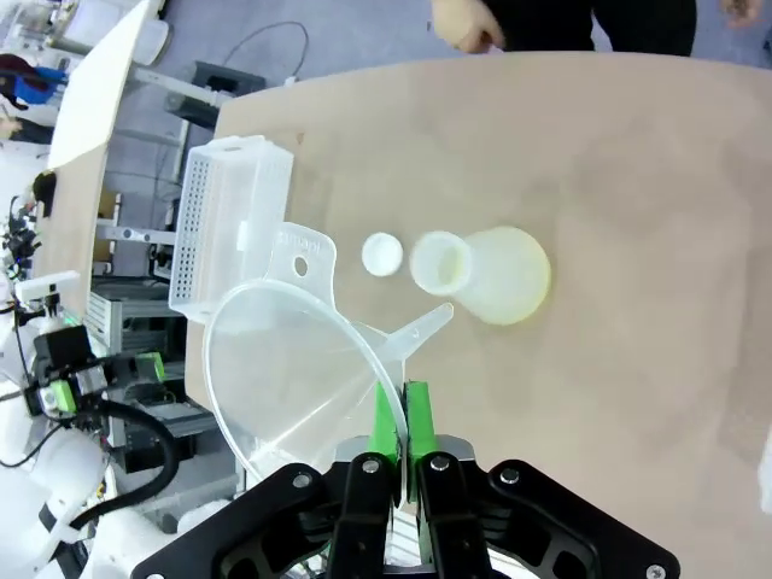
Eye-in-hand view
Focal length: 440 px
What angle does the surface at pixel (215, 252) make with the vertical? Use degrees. 80°
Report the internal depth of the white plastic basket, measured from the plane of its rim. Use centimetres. 7.2 centimeters
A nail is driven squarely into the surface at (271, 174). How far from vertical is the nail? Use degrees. 85°
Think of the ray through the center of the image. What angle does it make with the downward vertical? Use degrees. 34°
